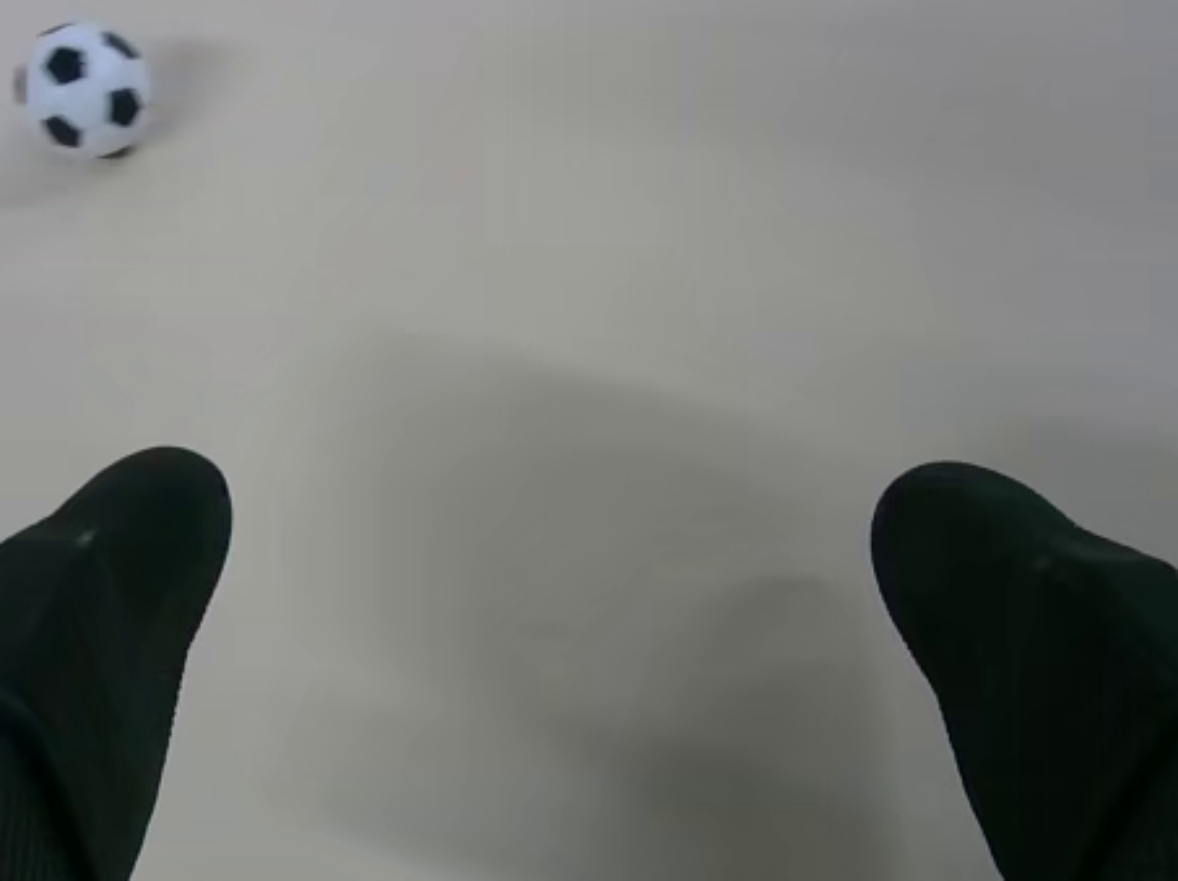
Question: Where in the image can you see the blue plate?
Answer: I don't see the blue plate anywhere in the frame.

